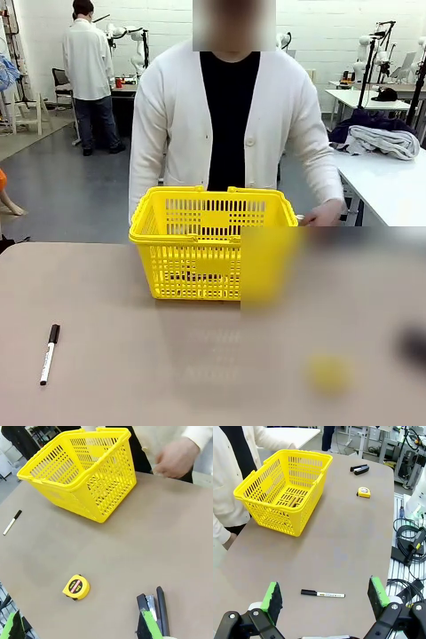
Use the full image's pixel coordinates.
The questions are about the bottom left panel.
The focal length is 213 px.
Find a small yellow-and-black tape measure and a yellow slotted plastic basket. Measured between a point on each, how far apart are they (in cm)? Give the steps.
Small yellow-and-black tape measure: pixel (76, 587), depth ≈ 51.8 cm
Yellow slotted plastic basket: pixel (113, 474), depth ≈ 54.1 cm
Offset in the image plane ≈ 31.0 cm
Depth offset = 54.1 - 51.8 = 2.3 cm
Straight-line distance = √(offset in the image plane² + depth offset²) = √(31.0² + 2.3²) = 31.1 cm
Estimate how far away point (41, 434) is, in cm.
279.7
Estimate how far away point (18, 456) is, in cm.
411.7
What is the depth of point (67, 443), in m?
0.743
